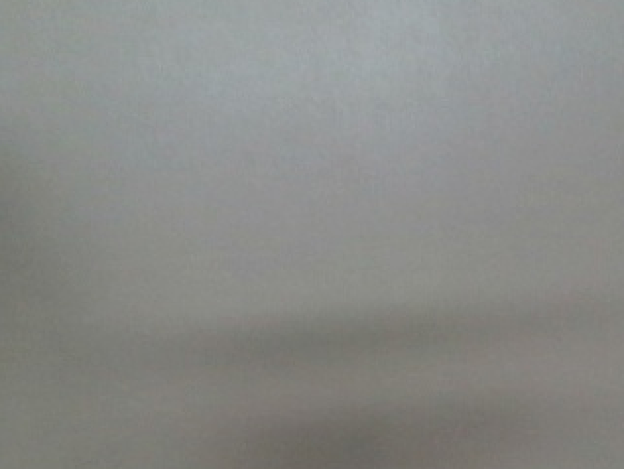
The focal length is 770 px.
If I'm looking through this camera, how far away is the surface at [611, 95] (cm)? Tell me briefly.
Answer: The z-distance from the camera to the surface at [611, 95] is 53.2cm.
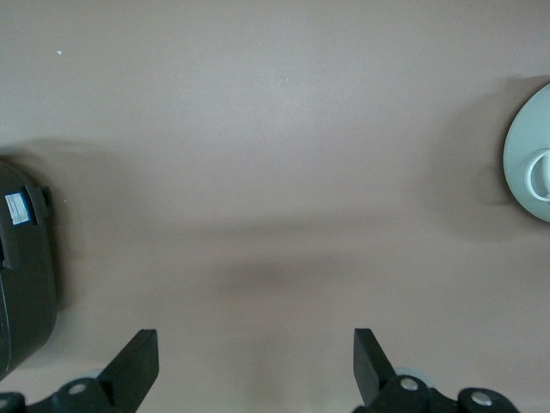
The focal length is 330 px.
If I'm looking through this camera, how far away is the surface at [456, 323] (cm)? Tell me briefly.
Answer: The z-distance from the camera to the surface at [456, 323] is 61.6cm.
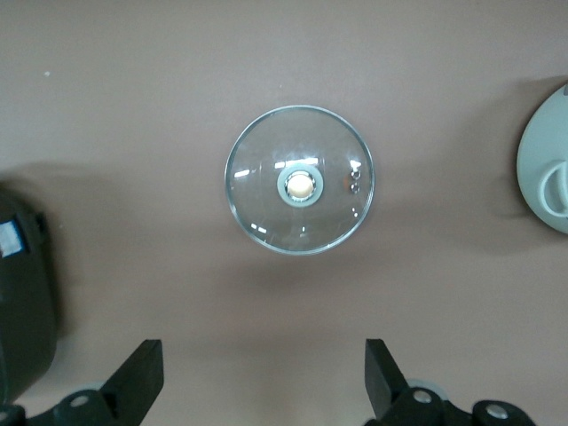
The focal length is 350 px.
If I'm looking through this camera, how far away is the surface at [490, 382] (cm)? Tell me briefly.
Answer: The z-distance from the camera to the surface at [490, 382] is 61.3cm.
